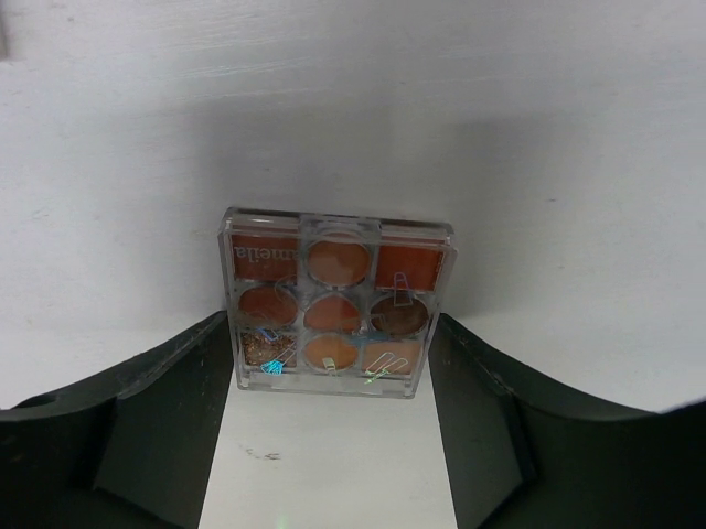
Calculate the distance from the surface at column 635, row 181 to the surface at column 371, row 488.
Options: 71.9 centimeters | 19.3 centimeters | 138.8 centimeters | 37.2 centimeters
19.3 centimeters

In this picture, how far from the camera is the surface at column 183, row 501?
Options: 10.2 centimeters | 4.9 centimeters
10.2 centimeters

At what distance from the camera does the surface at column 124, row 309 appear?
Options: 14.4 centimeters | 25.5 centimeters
14.4 centimeters

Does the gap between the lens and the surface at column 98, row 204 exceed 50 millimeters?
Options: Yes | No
Yes

